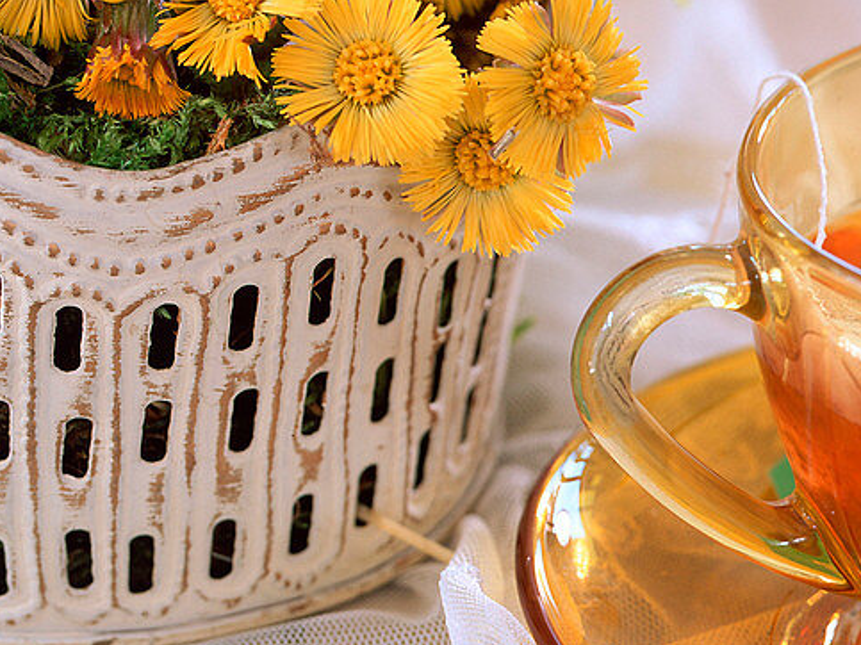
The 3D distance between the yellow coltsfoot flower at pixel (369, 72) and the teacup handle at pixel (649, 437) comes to 73 millimeters.
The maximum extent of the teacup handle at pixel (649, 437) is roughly 58 millimeters.
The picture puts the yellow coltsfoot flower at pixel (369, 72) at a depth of 475 millimeters.
